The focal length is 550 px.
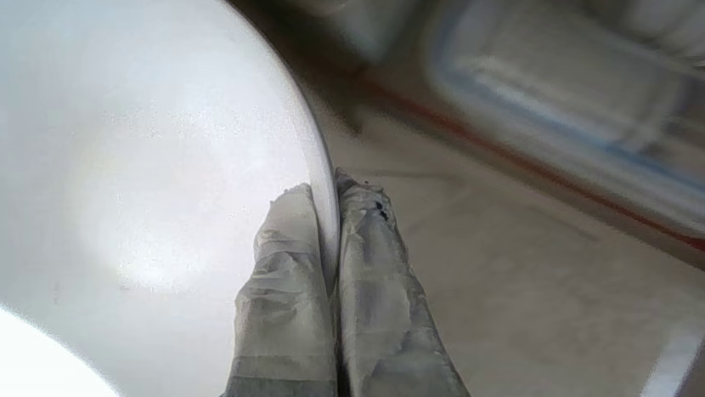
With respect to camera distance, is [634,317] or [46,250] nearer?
[46,250]

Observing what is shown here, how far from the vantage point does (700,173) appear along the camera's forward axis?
1.155ft

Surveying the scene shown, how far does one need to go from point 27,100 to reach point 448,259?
1.915 feet

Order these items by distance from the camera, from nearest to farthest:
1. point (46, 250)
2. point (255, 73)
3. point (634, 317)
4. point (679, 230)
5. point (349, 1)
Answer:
point (255, 73) < point (46, 250) < point (349, 1) < point (679, 230) < point (634, 317)

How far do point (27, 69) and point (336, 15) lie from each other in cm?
34.7

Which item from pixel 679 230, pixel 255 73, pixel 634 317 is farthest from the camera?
pixel 634 317

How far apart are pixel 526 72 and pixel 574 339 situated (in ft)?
1.236

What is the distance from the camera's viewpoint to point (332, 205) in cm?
11.0

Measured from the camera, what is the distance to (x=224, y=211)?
0.486 ft

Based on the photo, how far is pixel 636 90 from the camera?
1.232ft

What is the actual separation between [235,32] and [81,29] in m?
0.041

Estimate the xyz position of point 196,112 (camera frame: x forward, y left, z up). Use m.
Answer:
(0.142, 0.042, 0.023)

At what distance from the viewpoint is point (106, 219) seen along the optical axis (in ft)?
0.499

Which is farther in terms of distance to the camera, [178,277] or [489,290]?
[489,290]

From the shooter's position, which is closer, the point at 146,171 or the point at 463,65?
the point at 146,171

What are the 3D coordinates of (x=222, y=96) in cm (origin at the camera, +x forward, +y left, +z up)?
(13.5, 3.3, 2.6)

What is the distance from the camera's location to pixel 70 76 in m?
0.136

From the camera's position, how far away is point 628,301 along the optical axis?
2.076 ft

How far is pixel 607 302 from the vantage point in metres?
0.637

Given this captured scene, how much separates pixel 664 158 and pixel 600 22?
0.329 ft

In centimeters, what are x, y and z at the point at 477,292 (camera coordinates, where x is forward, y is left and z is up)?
(66.5, -14.5, -11.2)

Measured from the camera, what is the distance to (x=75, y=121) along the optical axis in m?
0.144

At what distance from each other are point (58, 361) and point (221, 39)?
96 mm
